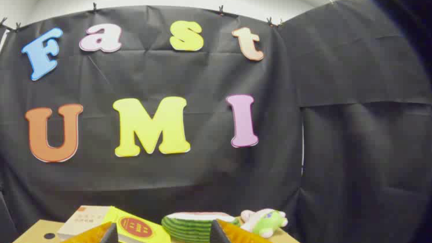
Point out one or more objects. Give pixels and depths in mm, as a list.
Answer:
- yellow book (141, 230): 515 mm
- plush toy (265, 220): 609 mm
- pale book (83, 220): 484 mm
- green striped plate (191, 226): 555 mm

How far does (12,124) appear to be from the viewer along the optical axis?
1.855 feet

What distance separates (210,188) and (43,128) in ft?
3.045

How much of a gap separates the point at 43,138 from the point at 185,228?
2.715ft

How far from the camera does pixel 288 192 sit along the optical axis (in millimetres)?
1056

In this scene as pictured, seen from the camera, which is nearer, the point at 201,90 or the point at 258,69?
the point at 201,90

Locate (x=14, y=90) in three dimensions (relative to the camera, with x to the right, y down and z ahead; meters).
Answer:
(-1.050, -0.278, 0.590)

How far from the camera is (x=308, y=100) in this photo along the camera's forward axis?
1.068 metres

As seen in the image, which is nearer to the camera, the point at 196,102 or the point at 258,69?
the point at 196,102

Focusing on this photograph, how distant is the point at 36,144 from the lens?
621 mm

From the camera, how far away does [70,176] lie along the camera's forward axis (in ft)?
2.182

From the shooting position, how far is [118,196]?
0.732 meters

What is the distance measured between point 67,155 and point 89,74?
477 mm

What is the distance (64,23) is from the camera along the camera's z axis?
0.724m

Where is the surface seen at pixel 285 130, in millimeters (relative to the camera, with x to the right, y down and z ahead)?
(416, 47, 1080)

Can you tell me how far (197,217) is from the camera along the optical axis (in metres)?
0.579

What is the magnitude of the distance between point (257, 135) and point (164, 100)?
20.68 inches
